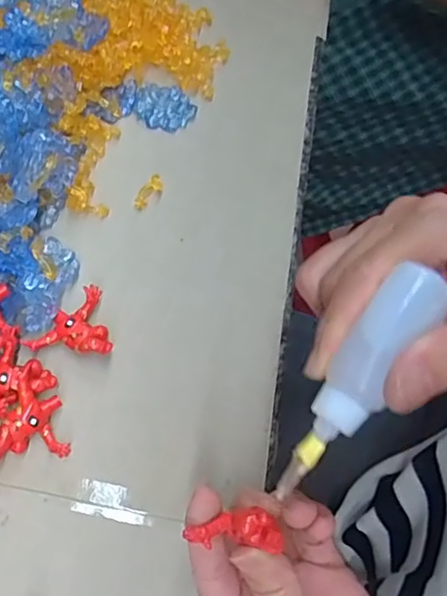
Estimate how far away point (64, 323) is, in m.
0.32
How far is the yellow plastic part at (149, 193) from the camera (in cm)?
35.6
